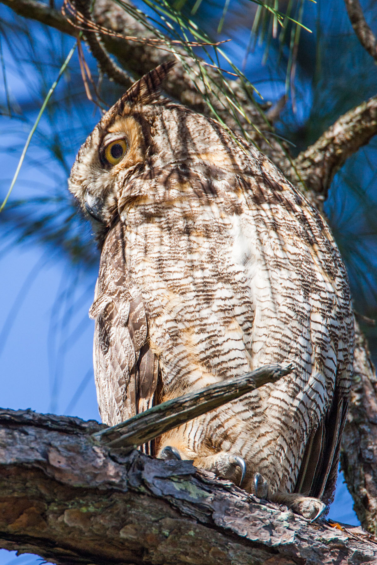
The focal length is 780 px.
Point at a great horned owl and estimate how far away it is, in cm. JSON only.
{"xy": [215, 293], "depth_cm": 71.6}
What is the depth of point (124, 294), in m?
0.753
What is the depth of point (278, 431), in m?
0.715
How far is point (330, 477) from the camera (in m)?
0.804
